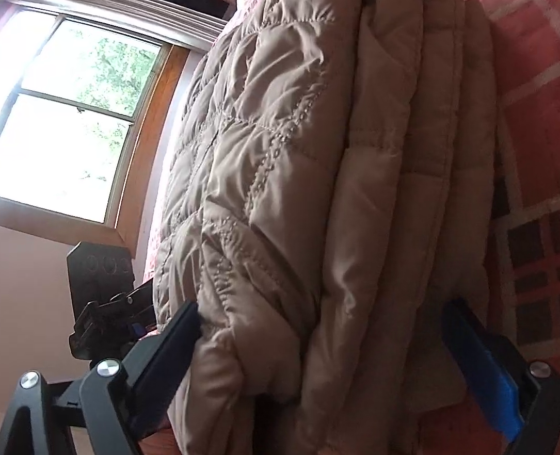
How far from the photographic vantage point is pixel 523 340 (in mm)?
77

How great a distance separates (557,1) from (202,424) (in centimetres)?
21.7

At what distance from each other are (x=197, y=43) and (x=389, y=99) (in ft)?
7.212

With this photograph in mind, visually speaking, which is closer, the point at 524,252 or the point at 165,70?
the point at 524,252

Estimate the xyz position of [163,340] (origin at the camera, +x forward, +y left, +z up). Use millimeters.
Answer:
(90, 37, -35)

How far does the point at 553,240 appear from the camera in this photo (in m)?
0.074

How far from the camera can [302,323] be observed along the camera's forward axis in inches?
3.66

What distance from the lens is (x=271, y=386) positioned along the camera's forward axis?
0.092 metres

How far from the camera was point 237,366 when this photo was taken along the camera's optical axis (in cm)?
9.1

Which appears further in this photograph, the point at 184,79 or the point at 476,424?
the point at 184,79

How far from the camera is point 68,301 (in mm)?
1308

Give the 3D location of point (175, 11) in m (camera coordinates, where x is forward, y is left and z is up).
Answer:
(1.723, 0.774, 1.453)

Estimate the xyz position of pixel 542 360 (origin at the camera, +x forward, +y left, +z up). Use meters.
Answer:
(0.070, -0.082, -0.045)

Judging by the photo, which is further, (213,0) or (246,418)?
(213,0)

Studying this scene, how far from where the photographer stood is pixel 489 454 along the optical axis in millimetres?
74

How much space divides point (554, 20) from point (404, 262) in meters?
0.123

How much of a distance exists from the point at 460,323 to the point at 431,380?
0.028m

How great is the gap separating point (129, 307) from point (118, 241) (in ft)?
4.836

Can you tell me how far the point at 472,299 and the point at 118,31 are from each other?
2480mm

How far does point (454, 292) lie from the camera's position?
9.3cm

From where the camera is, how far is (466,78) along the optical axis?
9.3 cm
